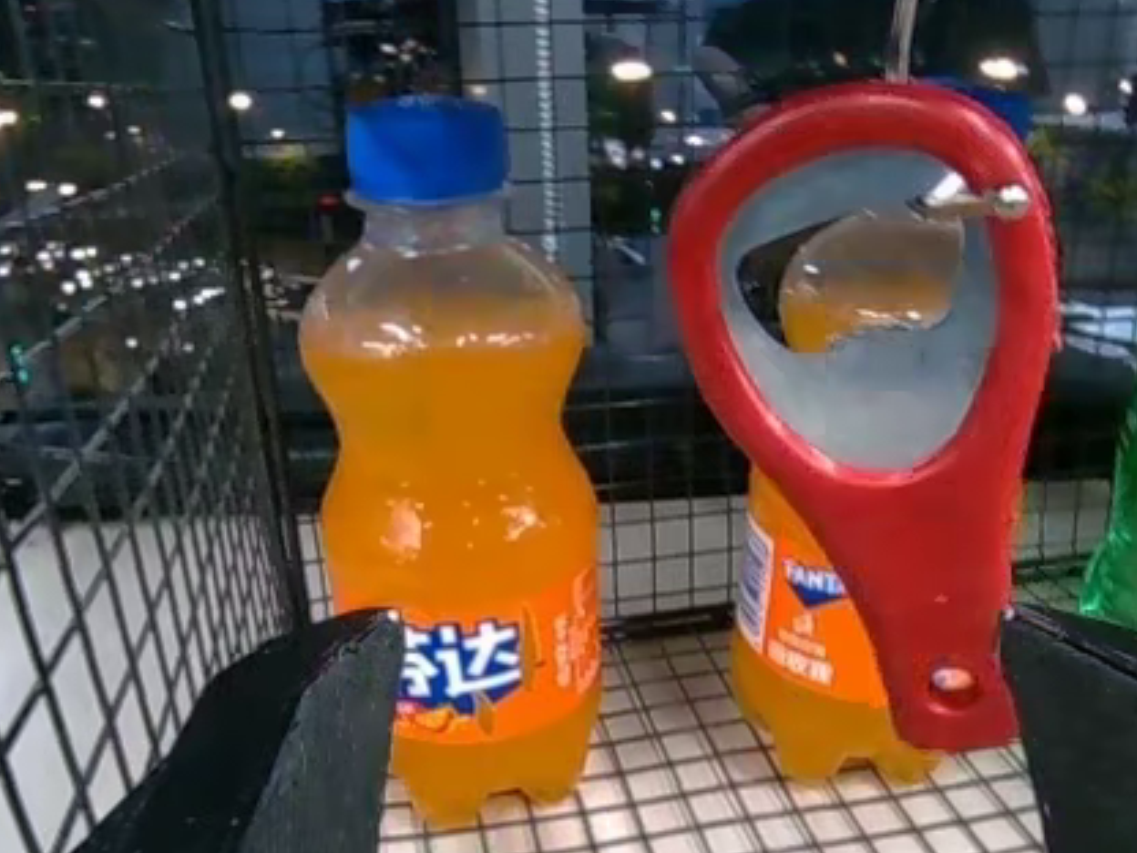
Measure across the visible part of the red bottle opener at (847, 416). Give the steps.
Physical size ≈ 3.9 cm
Endpoints: (717, 416), (1034, 416)
Size in pixels = 1034 − 717 = 317 px
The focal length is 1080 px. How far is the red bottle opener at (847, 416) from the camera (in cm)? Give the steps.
Distance = focal length × physical size / size in pixels = 1080 × 3.9 / 317 = 13.3 cm
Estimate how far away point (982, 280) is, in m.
0.126
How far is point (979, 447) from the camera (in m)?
0.130
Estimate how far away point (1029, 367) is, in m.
0.128
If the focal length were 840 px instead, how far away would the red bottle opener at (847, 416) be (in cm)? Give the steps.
Distance = focal length × physical size / size in pixels = 840 × 3.9 / 317 = 10.3 cm
